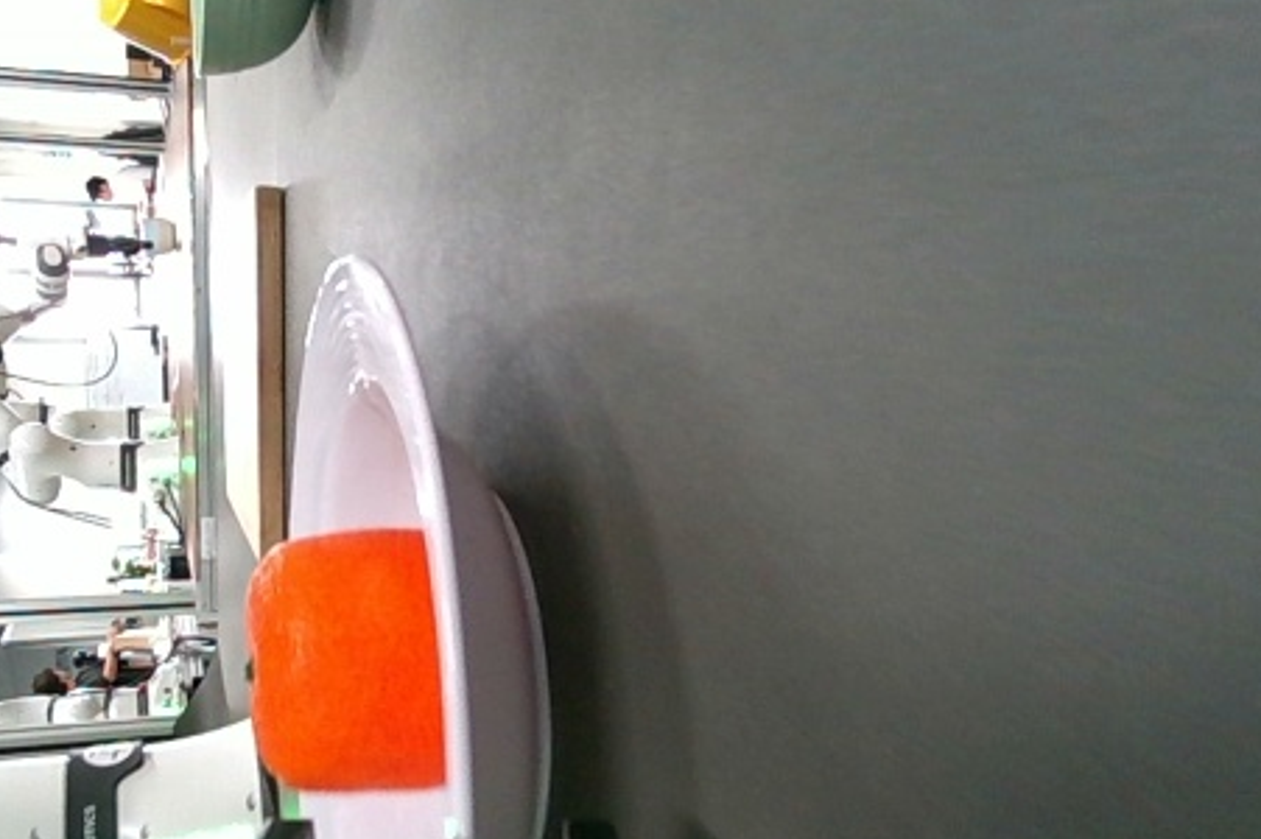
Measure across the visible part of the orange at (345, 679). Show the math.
True span ≈ 5.9 cm
Endpoints: (336, 534), (353, 793)
Apparent span = √((353 − 336)² + (793 − 534)²) = 260 px
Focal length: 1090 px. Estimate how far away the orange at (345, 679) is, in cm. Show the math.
Distance = focal length × true span ÷ apparent span = 1090 × 5.9 ÷ 260 = 24.7 cm
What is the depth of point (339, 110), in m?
0.464
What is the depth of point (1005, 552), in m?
0.107
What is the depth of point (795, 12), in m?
0.139
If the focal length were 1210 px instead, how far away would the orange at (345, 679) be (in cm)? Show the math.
Distance = focal length × true span ÷ apparent span = 1210 × 5.9 ÷ 260 = 27.5 cm
